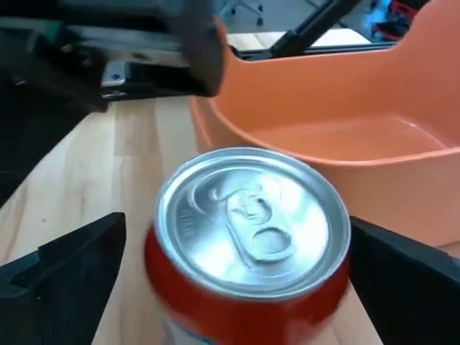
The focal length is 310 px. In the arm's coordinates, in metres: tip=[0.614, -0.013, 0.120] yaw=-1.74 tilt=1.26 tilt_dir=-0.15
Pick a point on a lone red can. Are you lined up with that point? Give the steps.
Lone red can: pixel (250, 239)
Spot straight below the gripper: (233, 229)
Offset right in the picture ≈ 0.003 m
Offset up in the picture ≈ -0.019 m
Picture right, in the arm's axes = (cos(yaw), sin(yaw)) = (cos(-1.74), sin(-1.74)) = (-0.168, -0.986)
Picture up, in the arm's axes = (-sin(yaw), cos(yaw)) = (0.986, -0.168)
Move = offset right · picture right + offset up · picture up = 0.003 · (-0.168, -0.986) + (-0.019) · (0.986, -0.168) = (-0.019, 0.000) m
New position = tip + move = (0.614, -0.013) + (-0.019, 0.000) = (0.595, -0.013) m
Distance to move = √((-0.019)² + 0.000²) = 0.019 m
Lined up (within 0.02 m)? 0.019 < 0.02, so yes
